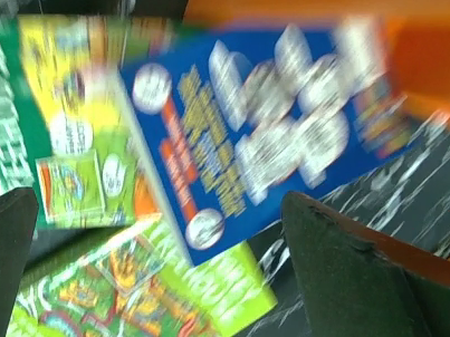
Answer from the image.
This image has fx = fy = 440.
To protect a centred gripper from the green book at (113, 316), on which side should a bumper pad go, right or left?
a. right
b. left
b

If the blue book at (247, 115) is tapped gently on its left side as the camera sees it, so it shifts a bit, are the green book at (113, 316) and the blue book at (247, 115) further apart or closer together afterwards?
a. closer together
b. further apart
b

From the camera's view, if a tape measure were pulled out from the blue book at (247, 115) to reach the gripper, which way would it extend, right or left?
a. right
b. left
b

